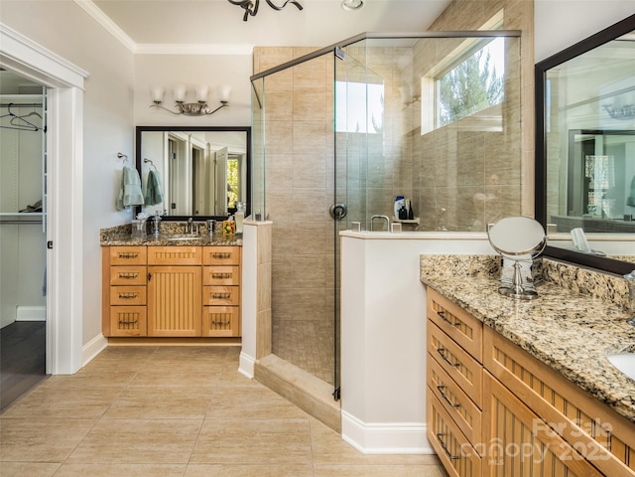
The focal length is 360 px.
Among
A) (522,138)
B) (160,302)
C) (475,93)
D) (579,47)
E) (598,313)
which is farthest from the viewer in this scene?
(160,302)

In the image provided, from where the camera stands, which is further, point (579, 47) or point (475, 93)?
point (475, 93)

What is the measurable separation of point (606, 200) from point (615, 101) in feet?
1.21

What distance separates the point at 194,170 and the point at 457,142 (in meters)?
2.52

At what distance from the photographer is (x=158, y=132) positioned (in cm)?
369

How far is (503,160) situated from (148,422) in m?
2.50

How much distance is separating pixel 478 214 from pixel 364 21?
204 cm

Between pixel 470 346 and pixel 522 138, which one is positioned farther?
pixel 522 138

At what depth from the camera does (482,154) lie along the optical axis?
7.25 ft

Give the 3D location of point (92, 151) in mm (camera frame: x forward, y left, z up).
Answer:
(2902, 1791, 692)

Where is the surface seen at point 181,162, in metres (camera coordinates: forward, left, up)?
(3.70, 1.38, 0.77)

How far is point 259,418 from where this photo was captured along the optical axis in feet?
6.89

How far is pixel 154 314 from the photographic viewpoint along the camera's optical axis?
316 cm

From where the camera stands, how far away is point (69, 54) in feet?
8.56

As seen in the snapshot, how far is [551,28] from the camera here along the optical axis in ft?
5.68

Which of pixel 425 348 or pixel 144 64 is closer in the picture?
pixel 425 348

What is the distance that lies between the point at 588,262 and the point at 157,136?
3.69m

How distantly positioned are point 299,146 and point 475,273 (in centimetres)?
215

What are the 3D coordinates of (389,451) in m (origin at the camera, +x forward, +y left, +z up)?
(1.82, -0.36, -1.06)

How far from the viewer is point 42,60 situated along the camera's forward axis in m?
2.29

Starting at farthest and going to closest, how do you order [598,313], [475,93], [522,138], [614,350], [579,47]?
[475,93] > [522,138] > [579,47] > [598,313] > [614,350]

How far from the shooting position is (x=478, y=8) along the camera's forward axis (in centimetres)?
239

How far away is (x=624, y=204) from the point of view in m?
1.36
